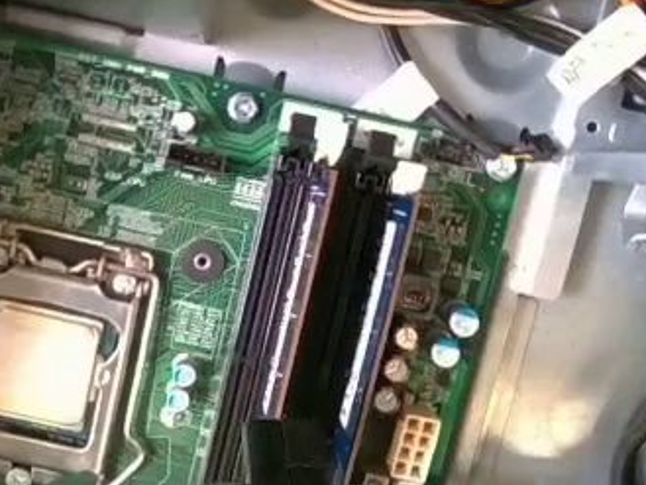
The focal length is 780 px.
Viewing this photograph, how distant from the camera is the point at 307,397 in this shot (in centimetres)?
20.6

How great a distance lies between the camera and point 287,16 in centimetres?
21.7

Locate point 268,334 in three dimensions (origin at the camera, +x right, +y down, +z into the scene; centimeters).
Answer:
(-1.5, 2.5, 21.0)

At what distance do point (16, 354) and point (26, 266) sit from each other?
24 mm

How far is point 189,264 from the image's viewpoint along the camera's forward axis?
0.212 metres

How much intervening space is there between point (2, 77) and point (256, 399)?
0.365 feet

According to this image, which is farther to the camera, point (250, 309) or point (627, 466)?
point (627, 466)

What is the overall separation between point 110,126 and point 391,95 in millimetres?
77

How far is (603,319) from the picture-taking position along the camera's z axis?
0.810ft

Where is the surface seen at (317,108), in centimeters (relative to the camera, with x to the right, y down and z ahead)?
(-0.2, -3.5, 20.8)

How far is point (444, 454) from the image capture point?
0.750 feet

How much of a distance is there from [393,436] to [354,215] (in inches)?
2.47

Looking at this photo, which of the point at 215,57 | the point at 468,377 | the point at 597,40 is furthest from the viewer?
the point at 468,377

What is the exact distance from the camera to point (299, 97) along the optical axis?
211 millimetres

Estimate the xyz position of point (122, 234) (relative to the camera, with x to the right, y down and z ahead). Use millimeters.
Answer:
(-55, -2, 209)

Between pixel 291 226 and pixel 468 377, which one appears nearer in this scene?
pixel 291 226

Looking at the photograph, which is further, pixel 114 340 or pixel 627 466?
pixel 627 466

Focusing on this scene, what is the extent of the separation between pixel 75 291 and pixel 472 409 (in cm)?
12.2

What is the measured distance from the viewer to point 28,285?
0.202m

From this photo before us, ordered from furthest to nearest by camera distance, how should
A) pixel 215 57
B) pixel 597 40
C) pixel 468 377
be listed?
pixel 468 377 > pixel 215 57 > pixel 597 40

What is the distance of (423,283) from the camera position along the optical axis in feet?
0.704

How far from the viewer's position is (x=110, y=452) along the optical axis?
0.214 m
